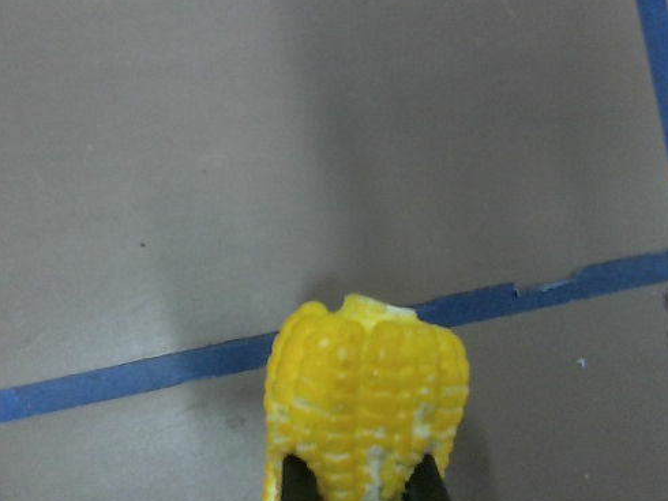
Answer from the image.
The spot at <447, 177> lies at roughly 20 centimetres from the camera.
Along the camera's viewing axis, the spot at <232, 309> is 19 centimetres out.
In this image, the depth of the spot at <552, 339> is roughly 20 centimetres.
